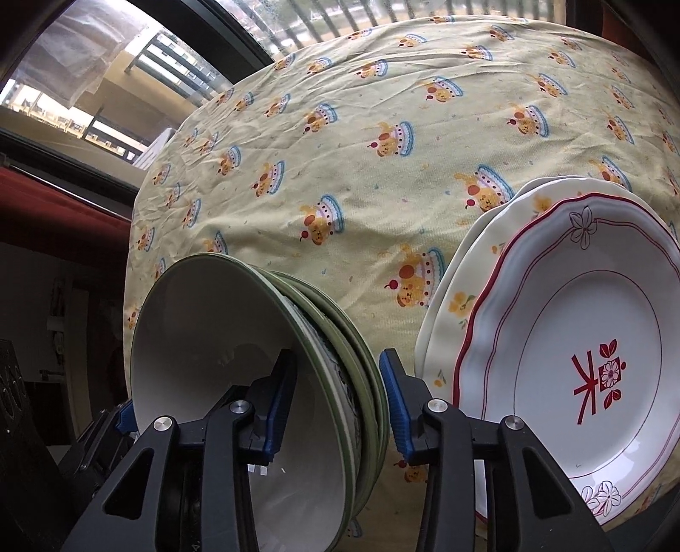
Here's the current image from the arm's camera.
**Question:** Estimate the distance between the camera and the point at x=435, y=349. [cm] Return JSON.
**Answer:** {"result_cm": 10.5}

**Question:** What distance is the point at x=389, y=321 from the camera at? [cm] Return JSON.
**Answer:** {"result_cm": 15.6}

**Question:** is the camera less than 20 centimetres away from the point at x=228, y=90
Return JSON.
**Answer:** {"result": false}

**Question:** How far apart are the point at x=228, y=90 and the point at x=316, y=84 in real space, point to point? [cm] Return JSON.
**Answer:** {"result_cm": 20.7}

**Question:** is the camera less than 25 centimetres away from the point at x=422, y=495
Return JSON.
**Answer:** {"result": true}

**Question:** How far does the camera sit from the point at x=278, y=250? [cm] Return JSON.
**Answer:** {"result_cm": 19.7}

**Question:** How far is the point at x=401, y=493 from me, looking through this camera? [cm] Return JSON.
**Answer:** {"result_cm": 13.0}

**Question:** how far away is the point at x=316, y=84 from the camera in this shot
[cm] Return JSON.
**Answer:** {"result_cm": 22.3}

